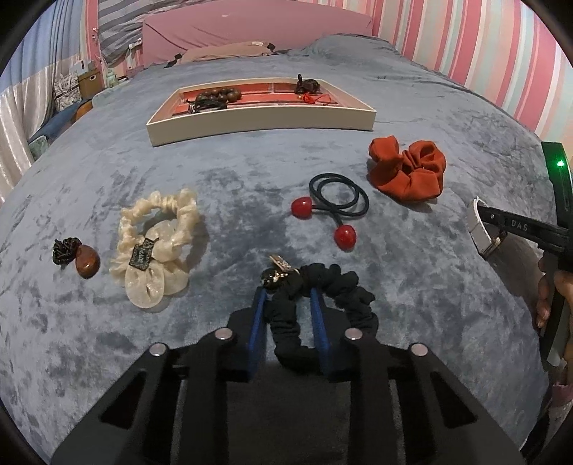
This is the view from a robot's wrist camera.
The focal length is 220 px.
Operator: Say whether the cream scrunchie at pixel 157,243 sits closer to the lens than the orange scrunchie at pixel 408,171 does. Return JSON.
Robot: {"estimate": true}
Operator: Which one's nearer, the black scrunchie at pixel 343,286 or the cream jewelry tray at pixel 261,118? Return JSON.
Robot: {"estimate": "black scrunchie"}
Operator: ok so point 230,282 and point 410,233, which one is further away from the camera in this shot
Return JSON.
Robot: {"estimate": "point 410,233"}
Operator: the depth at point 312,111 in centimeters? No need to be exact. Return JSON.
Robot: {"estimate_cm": 26}
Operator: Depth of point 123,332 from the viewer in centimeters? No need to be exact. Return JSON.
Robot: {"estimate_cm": 10}
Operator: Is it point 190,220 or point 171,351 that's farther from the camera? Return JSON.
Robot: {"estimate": "point 190,220"}
